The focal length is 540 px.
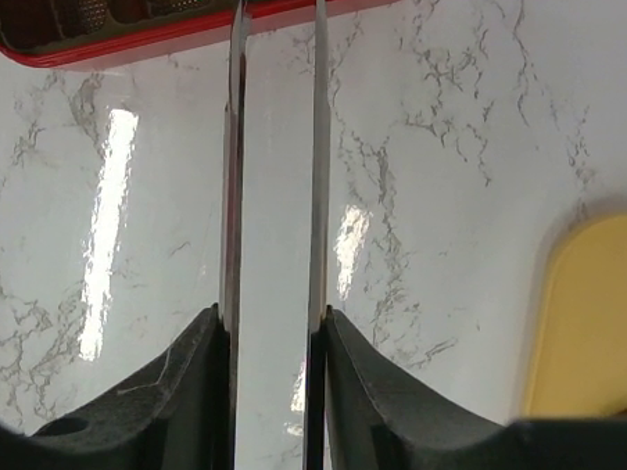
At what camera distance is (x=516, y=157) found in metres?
0.272

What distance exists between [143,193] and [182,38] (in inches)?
3.58

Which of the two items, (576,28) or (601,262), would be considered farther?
(601,262)

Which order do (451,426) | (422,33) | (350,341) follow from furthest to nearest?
(422,33) → (350,341) → (451,426)

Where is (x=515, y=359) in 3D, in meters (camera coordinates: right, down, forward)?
(0.109, 0.068, 0.300)

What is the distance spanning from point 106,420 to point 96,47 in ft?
0.541

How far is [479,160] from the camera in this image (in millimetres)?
272

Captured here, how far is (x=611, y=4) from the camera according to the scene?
0.840 feet

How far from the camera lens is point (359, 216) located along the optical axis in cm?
27.7

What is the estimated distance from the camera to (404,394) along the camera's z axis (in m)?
0.088

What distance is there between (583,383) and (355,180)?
0.554ft

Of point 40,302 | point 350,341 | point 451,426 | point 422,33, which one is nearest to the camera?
point 451,426

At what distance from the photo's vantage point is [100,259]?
0.911 feet

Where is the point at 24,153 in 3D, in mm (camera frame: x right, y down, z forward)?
(-145, -41, 262)

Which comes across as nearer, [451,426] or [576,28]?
[451,426]

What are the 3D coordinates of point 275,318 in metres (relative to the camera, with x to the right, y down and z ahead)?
(-0.021, 0.045, 0.289)

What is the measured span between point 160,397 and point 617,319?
0.915ft

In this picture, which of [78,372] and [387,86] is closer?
[387,86]

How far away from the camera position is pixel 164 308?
0.286 metres

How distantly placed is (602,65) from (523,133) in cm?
4.6

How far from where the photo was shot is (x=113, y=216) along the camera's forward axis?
0.272 m

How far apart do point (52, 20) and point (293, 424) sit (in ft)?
0.791

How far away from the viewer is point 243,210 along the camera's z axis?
27.4cm
